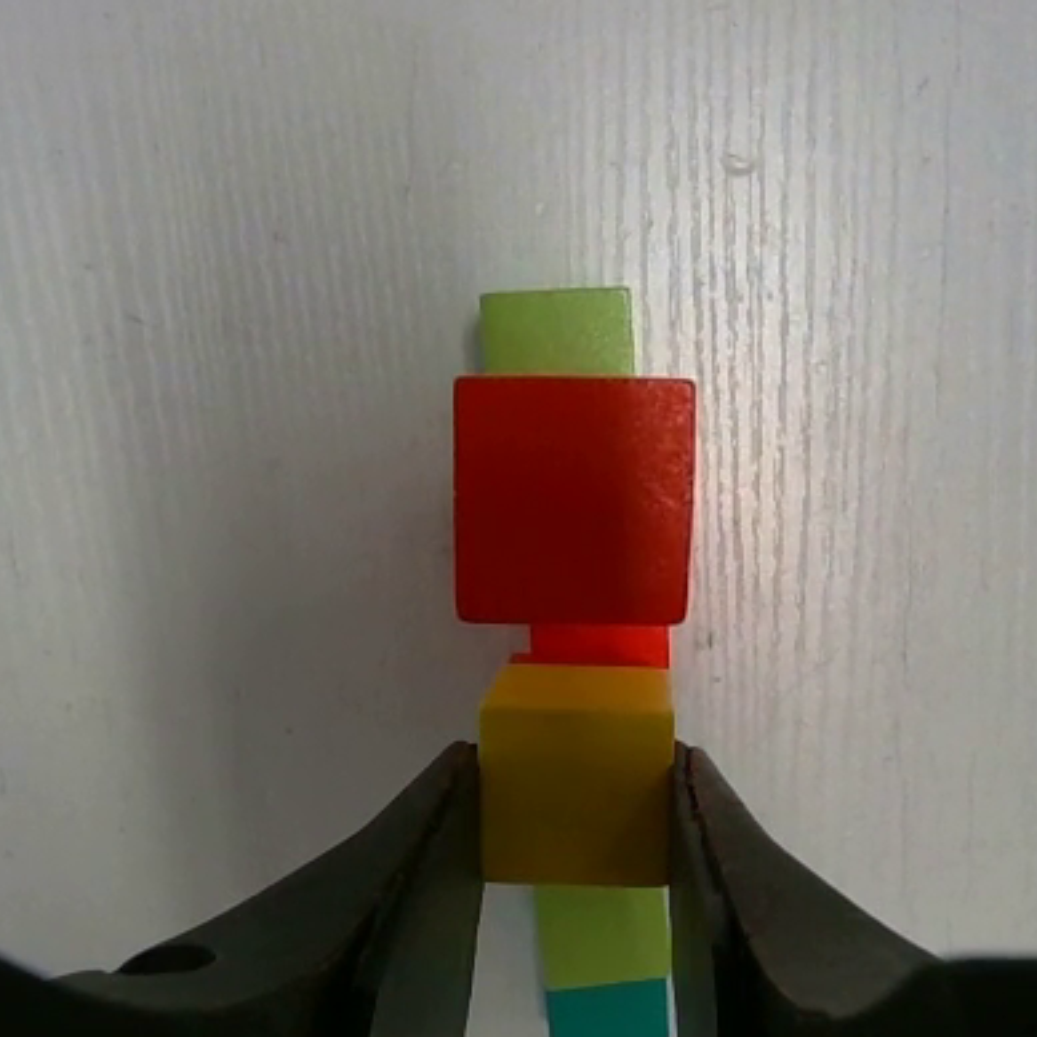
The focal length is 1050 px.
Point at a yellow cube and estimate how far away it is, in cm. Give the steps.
Pixel: (579, 739)
Edge pixels: (573, 884), (578, 668)
Size in the image = sqrt((578 - 573)^2 + (884 - 668)^2) = 216 px
True size ≈ 2.9 cm
Depth = focal length * true size / size in the image = 1050 * 2.9 / 216 = 14.1 cm
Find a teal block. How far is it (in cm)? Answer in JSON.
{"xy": [619, 1014], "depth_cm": 21.4}
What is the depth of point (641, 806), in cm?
13.7
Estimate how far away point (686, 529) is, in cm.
10.8
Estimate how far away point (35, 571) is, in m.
0.20
